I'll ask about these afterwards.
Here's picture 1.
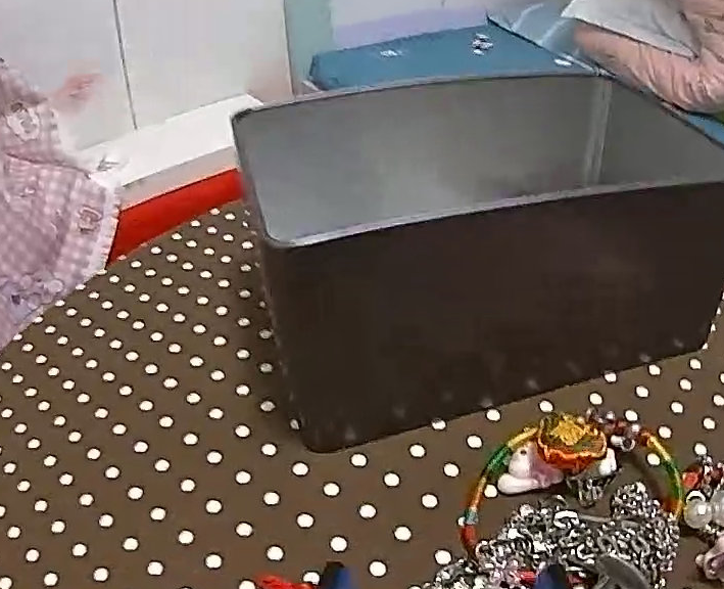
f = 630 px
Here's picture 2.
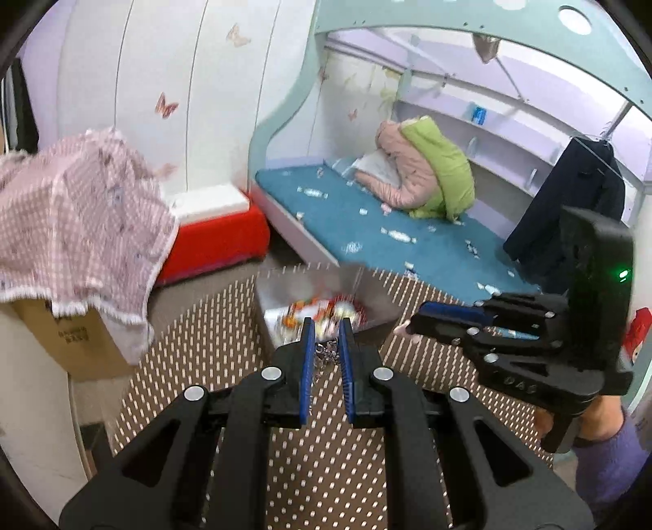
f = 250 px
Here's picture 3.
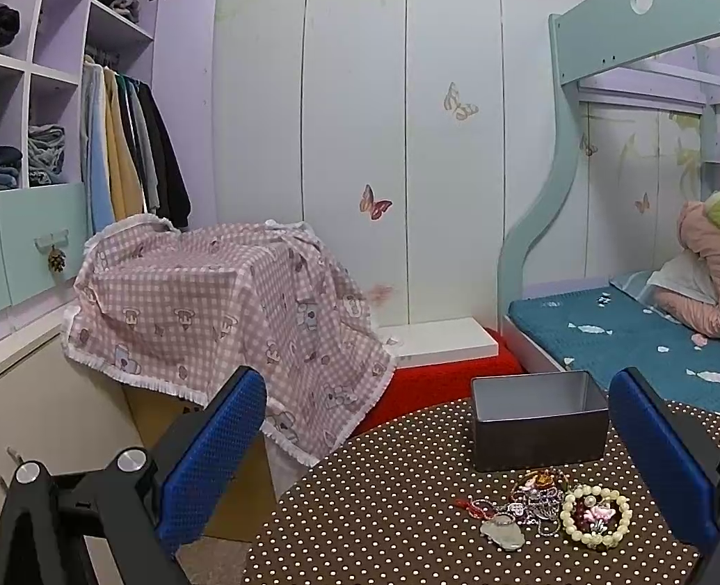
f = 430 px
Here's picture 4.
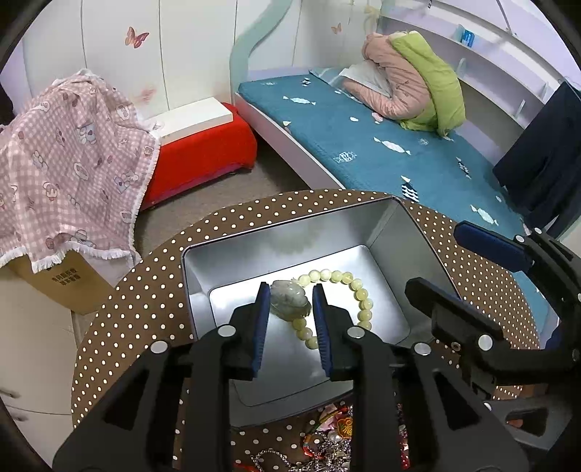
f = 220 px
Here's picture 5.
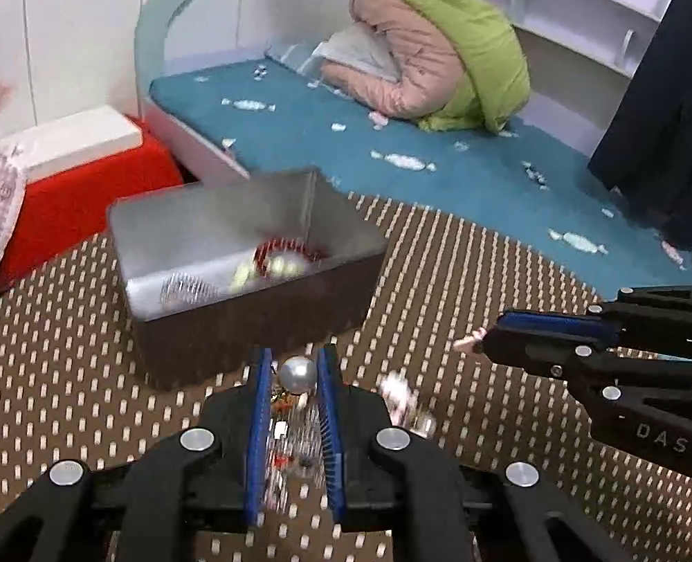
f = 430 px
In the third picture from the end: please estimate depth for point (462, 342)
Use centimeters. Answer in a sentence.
Point (462, 342) sits about 150.4cm away.
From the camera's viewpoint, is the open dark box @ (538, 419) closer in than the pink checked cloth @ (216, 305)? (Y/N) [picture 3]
Y
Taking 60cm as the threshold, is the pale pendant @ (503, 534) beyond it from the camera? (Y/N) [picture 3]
N
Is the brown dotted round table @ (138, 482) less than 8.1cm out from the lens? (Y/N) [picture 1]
N
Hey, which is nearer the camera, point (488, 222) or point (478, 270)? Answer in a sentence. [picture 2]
I'd say point (478, 270).
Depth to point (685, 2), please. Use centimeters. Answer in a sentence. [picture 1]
The camera is 108.7cm from point (685, 2).
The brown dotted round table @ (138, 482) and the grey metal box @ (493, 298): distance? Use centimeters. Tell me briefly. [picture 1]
Roughly 11.2cm in a straight line.
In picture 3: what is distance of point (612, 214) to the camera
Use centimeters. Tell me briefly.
162.5cm, roughly.
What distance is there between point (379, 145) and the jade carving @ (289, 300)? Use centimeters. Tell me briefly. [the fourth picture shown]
About 87.3cm, straight-line.
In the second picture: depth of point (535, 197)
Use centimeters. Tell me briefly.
Somewhere near 87.0cm.
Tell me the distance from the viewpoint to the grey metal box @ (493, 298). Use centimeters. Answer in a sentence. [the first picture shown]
It's 15.5cm away.
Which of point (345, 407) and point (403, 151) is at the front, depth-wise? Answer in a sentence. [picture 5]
Point (345, 407) is in front.
